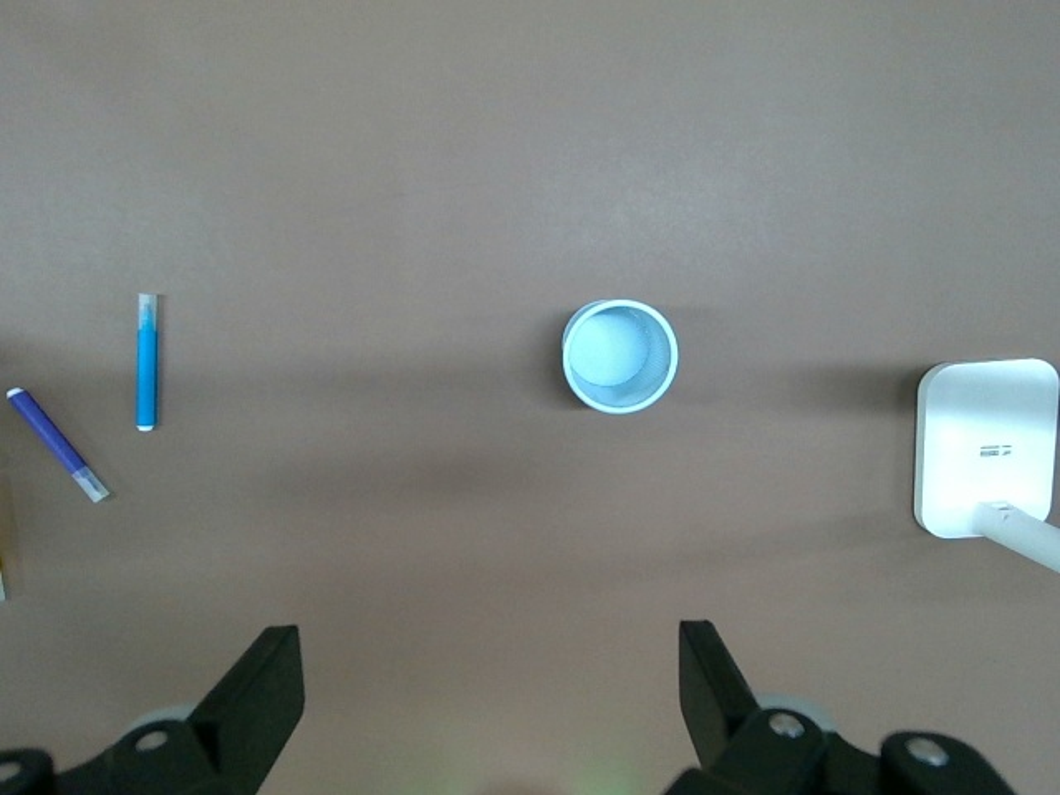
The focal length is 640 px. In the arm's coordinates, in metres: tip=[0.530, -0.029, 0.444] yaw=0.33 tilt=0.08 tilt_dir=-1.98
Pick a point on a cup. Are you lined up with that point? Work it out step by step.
Cup: pixel (620, 346)
Spot straight below the gripper: (543, 380)
Offset right in the picture ≈ 0.071 m
Offset up in the picture ≈ 0.033 m
Picture right, in the arm's axes = (cos(yaw), sin(yaw)) = (cos(0.33), sin(0.33)) = (0.946, 0.324)
Picture up, in the arm's axes = (-sin(yaw), cos(yaw)) = (-0.324, 0.946)
Move = offset right · picture right + offset up · picture up = 0.071 · (0.946, 0.324) + 0.033 · (-0.324, 0.946) = (0.056, 0.054) m
Goal = tip + move = (0.530, -0.029) + (0.056, 0.054) = (0.586, 0.025) m
Length of the move = √(0.056² + 0.054²) = 0.078 m
Lined up (within 0.02 m)? 0.078 ≥ 0.02, so no
